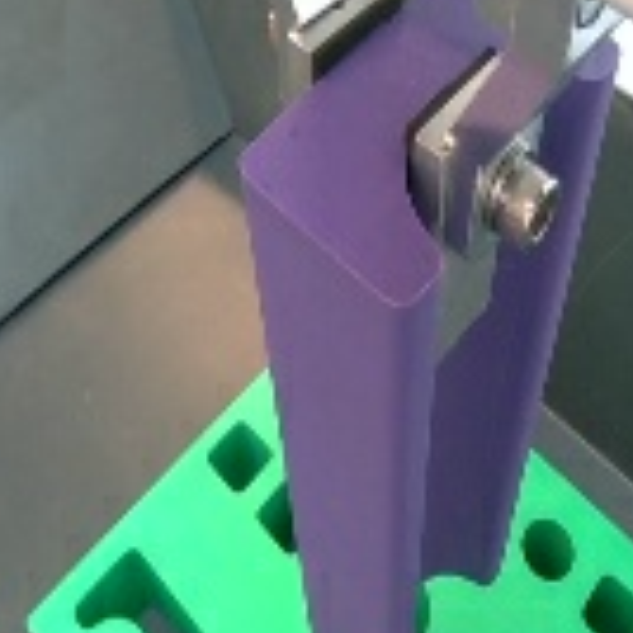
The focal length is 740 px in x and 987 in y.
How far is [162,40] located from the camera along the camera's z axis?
0.57 m

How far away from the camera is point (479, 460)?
19.4 cm

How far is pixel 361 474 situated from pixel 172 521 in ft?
0.81

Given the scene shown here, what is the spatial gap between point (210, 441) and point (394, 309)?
301 mm

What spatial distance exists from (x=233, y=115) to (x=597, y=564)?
0.38m

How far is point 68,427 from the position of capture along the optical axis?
461mm

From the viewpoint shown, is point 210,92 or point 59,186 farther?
point 210,92

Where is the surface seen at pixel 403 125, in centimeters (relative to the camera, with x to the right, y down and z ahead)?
(1.4, -2.3, 12.1)

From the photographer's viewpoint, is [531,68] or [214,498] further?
[214,498]

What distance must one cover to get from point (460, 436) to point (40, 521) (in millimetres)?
316

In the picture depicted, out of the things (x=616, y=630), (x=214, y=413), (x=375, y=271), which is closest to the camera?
(x=375, y=271)

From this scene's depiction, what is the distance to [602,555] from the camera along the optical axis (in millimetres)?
354

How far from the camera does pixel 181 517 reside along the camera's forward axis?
0.37m

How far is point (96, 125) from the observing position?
1.779 ft

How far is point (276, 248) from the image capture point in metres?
0.12

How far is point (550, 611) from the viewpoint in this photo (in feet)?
1.12

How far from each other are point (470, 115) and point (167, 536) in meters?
0.29

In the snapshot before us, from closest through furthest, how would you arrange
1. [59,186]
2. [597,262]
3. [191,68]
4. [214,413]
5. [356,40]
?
[356,40] → [597,262] → [214,413] → [59,186] → [191,68]

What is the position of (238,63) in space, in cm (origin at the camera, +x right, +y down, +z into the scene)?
(-5.7, -14.0, 57.0)

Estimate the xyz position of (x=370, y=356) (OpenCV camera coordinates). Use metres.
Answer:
(0.009, 0.005, 0.117)

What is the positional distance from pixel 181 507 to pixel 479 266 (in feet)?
0.91

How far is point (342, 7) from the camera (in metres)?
0.13

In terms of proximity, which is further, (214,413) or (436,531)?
(214,413)
